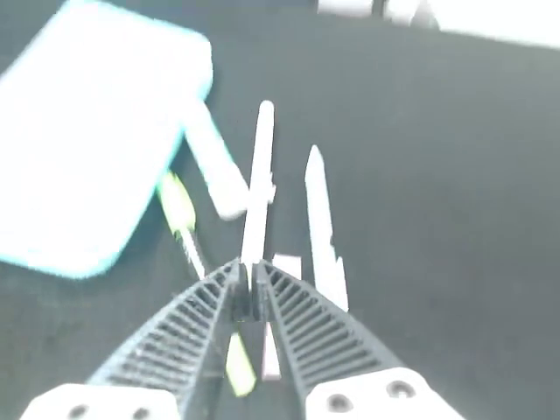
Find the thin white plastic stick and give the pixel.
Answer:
(261,167)

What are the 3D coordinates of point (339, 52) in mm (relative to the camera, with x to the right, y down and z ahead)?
(55, -129, 337)

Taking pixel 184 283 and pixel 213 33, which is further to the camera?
pixel 213 33

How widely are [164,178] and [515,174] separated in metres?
0.244

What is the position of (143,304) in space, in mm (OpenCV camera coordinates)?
(-71, 53, 215)

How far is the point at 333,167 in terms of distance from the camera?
274 millimetres

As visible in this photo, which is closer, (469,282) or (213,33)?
(469,282)

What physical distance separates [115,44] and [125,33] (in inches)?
0.56

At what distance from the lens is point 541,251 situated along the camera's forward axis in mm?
251

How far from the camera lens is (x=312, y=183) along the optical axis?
0.868 ft

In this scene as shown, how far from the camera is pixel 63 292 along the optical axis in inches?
8.46

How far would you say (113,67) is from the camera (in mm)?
307

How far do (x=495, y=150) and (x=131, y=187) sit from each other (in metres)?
0.258

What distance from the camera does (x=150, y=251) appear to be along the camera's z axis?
232 millimetres

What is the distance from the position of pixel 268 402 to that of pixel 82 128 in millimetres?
214

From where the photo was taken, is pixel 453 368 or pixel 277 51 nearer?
pixel 453 368

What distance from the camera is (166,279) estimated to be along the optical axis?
0.734 ft

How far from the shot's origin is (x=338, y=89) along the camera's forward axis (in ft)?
1.030
